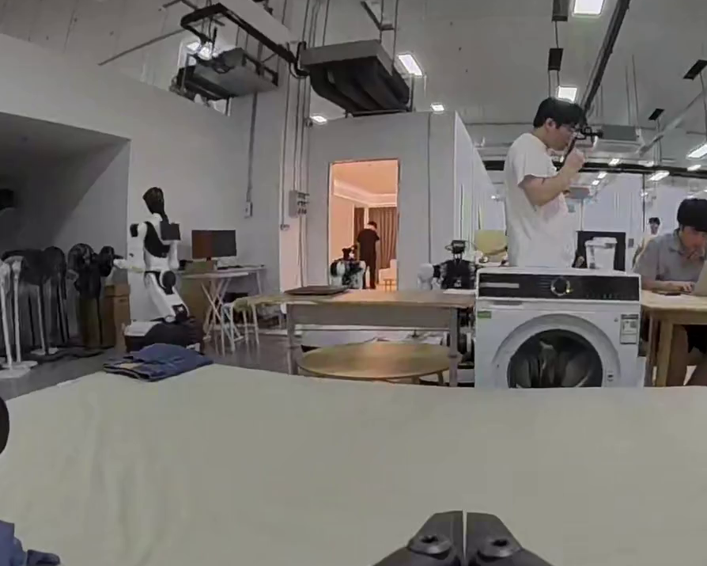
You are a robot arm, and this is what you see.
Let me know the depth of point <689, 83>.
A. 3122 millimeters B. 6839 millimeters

B.

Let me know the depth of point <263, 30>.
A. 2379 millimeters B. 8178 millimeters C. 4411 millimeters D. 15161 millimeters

C.

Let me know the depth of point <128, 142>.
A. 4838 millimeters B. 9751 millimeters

A.

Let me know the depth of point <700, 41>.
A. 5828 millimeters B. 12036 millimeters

A.

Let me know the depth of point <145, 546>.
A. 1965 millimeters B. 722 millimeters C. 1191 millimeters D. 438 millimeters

D.

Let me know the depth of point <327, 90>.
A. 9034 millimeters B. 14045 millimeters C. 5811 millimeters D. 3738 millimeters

C.

